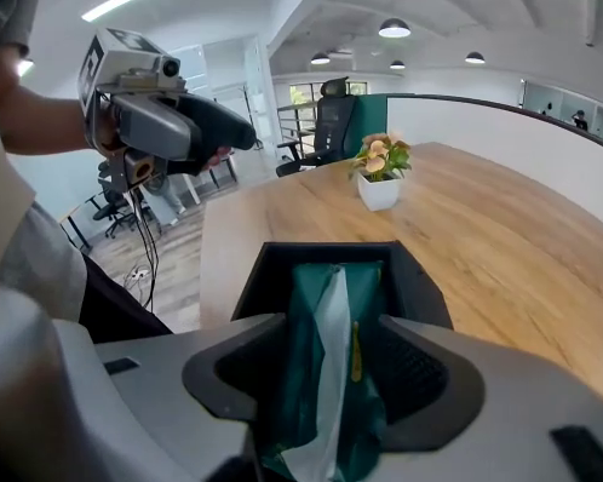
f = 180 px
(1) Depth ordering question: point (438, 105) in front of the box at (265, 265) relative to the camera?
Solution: Nope
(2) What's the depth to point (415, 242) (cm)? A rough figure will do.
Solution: Close to 26 cm.
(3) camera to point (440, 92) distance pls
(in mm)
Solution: 3336 mm.
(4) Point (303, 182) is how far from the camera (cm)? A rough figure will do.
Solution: That's 50 cm.
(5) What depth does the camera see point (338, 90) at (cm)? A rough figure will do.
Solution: 118 cm.
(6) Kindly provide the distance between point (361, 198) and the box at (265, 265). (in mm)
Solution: ~295 mm
